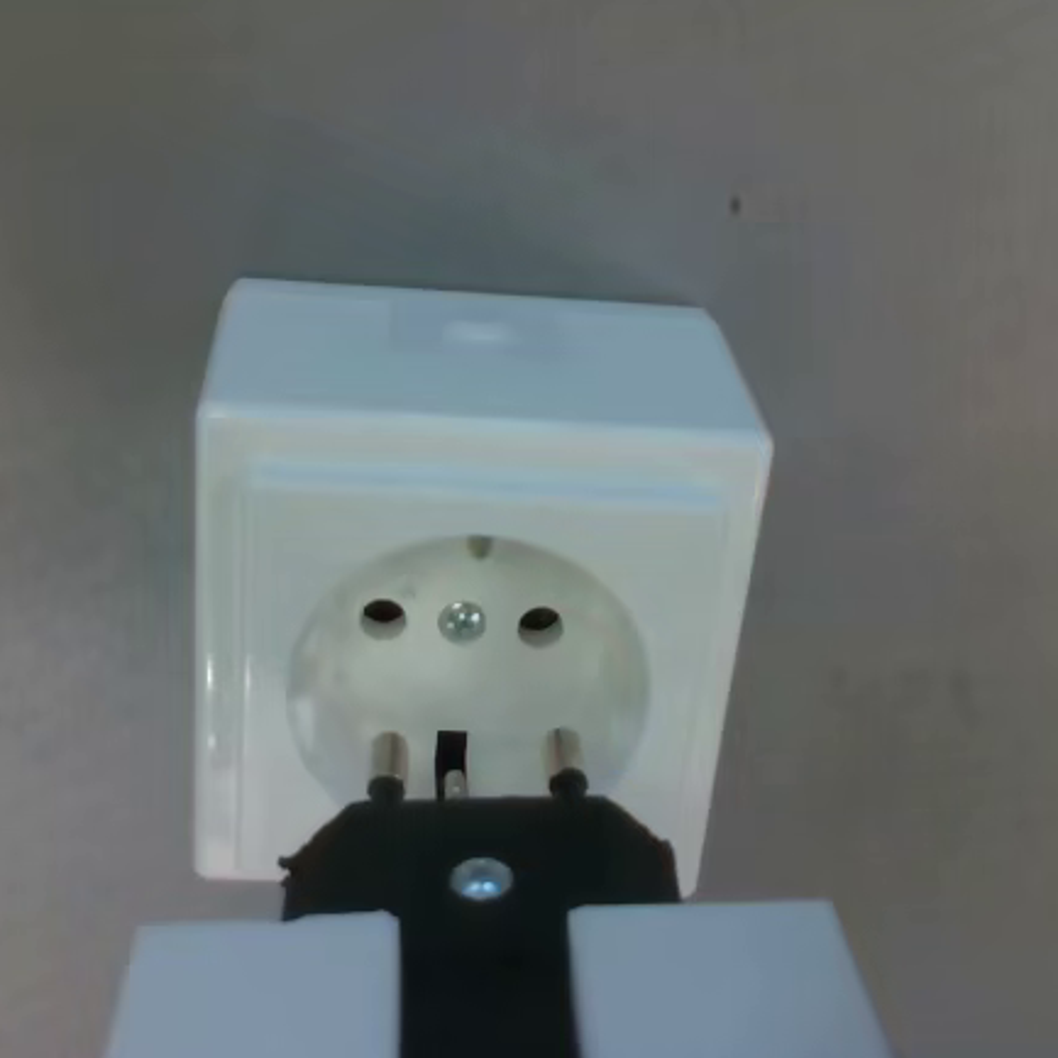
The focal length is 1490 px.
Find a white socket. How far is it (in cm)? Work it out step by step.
Position in the image: (423, 450)
Endpoints: (197, 579), (745, 591)
Apparent span = √((745 − 197)² + (591 − 579)²) = 548 px
Actual span ≈ 5.9 cm
Distance = focal length × actual span ÷ apparent span = 1490 × 5.9 ÷ 548 = 16.0 cm
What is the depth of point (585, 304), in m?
0.196
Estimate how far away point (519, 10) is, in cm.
18.3
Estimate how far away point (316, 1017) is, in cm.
10.0
